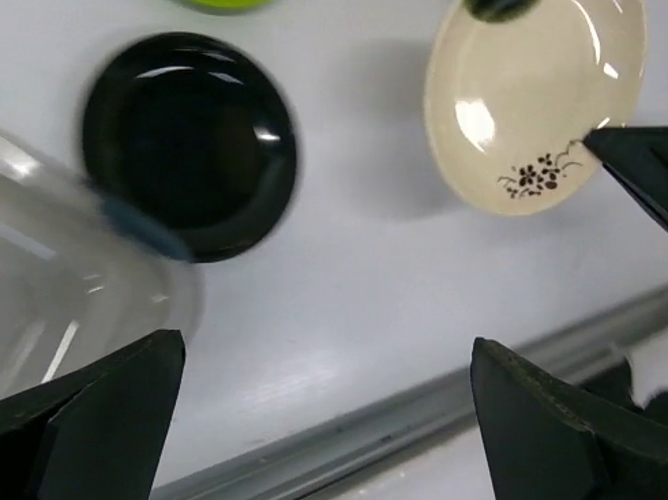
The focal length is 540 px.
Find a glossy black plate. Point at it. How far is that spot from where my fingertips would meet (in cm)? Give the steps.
Where the fingertips would meet: pixel (323, 345), depth ≈ 14.9 cm
Glossy black plate: pixel (188, 136), depth ≈ 36.5 cm
Forward = object depth - fingertip depth = 36.5 - 14.9 = 21.6 cm
Right of the fingertips ≈ -10.1 cm
Down from the fingertips ≈ -11.9 cm
Distance = √(forward² + right² + down²) = √(21.6² + (-10.1)² + (-11.9)²) = 26.6 cm
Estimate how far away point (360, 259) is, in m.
0.454
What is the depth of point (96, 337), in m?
0.349
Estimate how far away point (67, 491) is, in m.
0.090
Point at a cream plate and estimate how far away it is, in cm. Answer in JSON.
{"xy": [518, 89], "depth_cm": 32.7}
